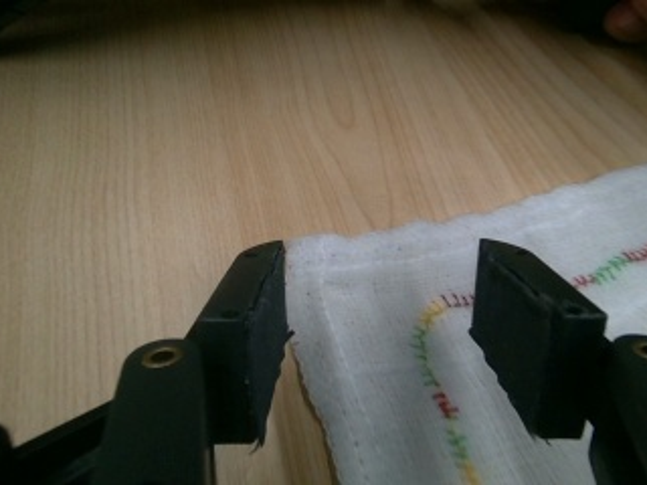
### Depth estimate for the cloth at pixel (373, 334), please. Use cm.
12.0 centimeters

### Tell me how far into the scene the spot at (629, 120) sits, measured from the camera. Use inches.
6.2 inches

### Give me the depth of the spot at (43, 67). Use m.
0.167 meters

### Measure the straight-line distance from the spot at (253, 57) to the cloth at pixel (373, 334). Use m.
0.117 meters

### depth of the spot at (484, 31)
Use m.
0.180 meters

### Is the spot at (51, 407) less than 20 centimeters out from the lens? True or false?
true

